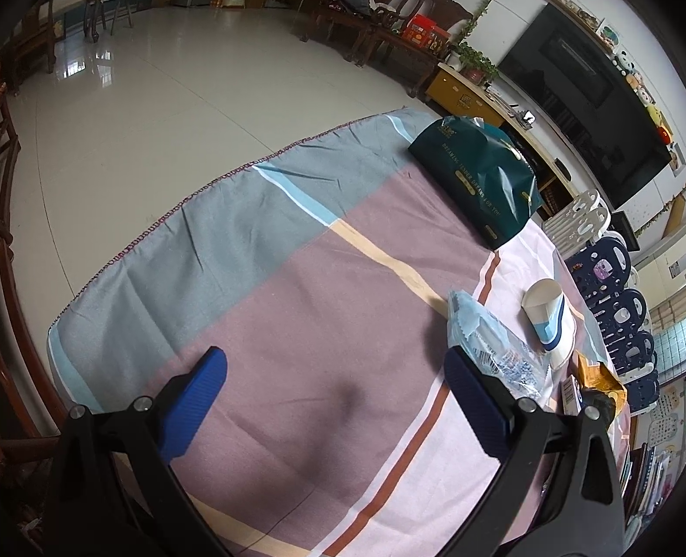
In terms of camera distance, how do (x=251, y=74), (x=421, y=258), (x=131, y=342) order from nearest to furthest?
(x=131, y=342) → (x=421, y=258) → (x=251, y=74)

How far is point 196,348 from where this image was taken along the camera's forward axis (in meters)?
0.12

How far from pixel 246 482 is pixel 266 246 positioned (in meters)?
0.14

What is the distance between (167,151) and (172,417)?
3.459 feet

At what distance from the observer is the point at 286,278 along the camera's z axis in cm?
16.0

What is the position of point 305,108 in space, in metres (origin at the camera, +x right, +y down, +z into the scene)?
(-0.185, -0.861, 1.149)

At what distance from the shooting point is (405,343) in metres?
0.17

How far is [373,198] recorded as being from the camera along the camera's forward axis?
0.22m

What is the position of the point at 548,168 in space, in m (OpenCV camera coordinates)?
(1.631, -0.850, 1.517)

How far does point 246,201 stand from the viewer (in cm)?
17.0

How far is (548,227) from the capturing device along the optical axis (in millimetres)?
1569

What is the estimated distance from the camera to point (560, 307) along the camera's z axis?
0.23m

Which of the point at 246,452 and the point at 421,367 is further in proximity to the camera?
the point at 421,367

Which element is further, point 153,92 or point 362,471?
point 153,92

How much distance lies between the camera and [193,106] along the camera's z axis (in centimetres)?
90.6

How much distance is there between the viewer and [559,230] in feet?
4.47

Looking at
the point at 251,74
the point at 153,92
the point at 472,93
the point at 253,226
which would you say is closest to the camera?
the point at 253,226

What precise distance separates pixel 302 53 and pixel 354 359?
7.609ft

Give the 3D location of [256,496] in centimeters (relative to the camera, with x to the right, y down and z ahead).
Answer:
(-4.3, 11.3, 9.9)

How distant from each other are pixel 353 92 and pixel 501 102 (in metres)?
1.23

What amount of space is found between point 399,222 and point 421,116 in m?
0.24

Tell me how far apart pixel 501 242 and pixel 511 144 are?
0.12 meters

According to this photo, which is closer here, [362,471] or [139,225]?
[362,471]
